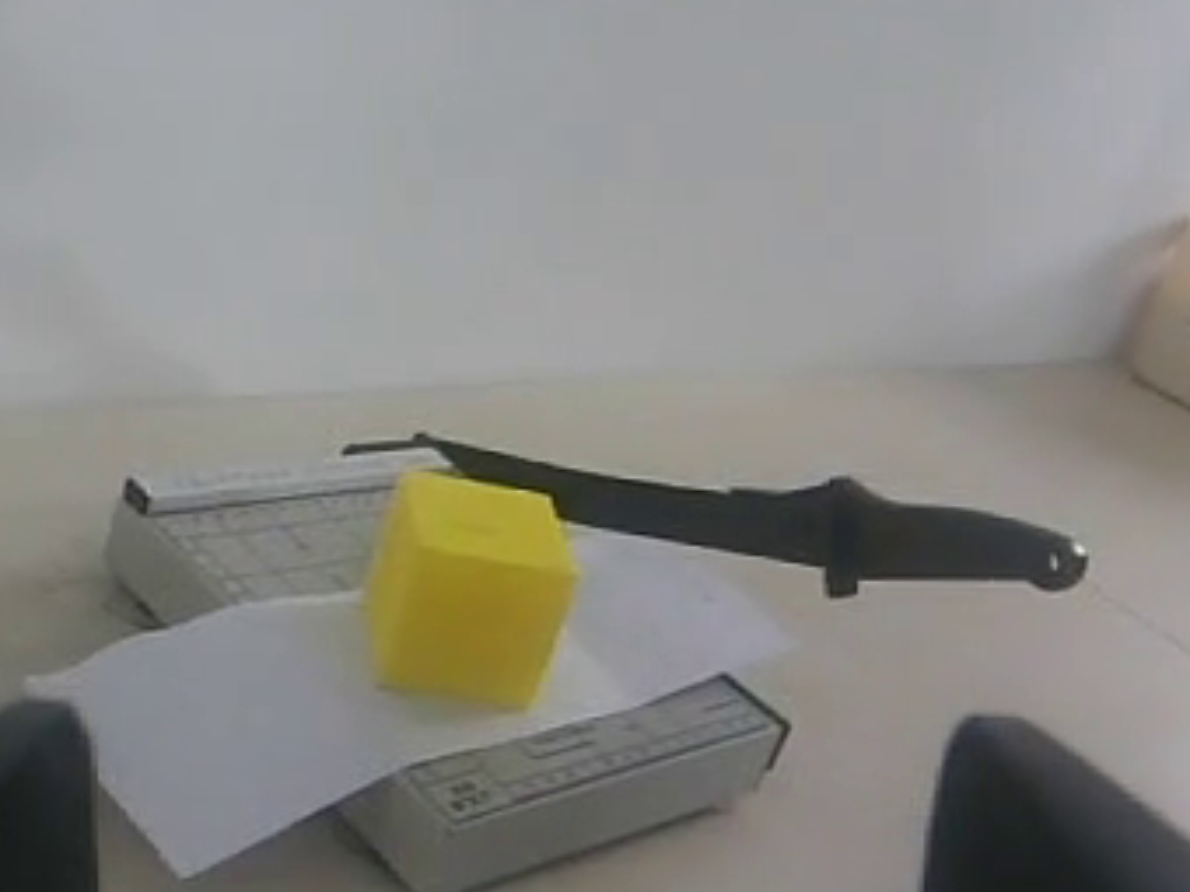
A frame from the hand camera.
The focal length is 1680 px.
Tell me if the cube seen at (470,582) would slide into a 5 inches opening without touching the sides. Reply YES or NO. YES
